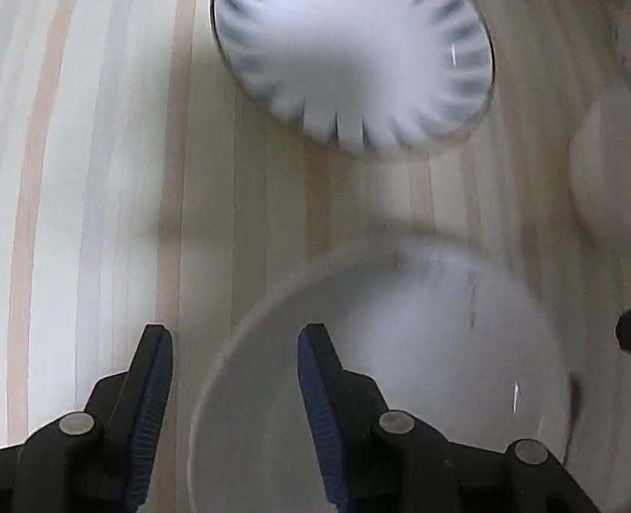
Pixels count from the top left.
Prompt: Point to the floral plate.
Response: (415, 382)

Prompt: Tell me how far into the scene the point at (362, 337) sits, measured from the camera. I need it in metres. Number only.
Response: 0.248

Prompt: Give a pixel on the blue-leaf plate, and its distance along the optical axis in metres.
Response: (351, 46), 0.295 meters

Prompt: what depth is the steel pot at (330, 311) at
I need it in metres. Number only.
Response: not found

